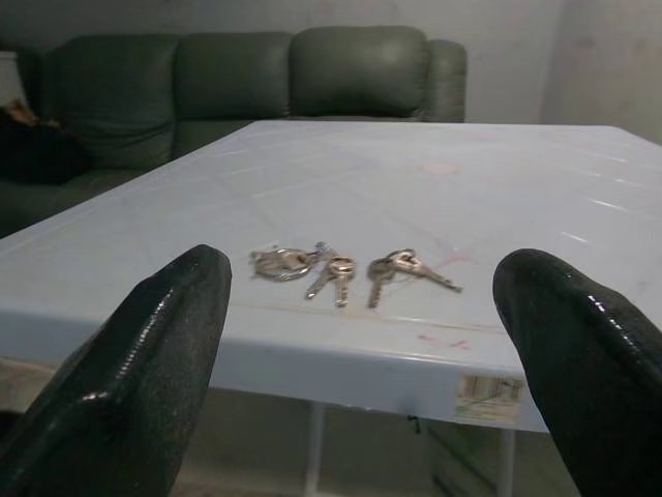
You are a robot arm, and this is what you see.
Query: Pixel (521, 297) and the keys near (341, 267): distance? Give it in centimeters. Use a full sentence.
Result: Pixel (521, 297) and the keys near (341, 267) sit about 21.6 cm from each other.
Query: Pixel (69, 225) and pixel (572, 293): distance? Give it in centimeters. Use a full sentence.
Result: Pixel (69, 225) and pixel (572, 293) sit about 41.9 cm from each other.
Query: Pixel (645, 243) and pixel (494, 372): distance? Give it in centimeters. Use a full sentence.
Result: Pixel (645, 243) and pixel (494, 372) sit about 24.6 cm from each other.
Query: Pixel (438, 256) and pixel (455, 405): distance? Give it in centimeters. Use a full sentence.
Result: Pixel (438, 256) and pixel (455, 405) sit about 13.6 cm from each other.
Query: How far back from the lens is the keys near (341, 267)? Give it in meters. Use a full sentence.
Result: The keys near (341, 267) has a depth from the camera of 0.303 m.
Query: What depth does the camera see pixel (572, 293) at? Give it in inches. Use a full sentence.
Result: Pixel (572, 293) is at a depth of 2.9 in.
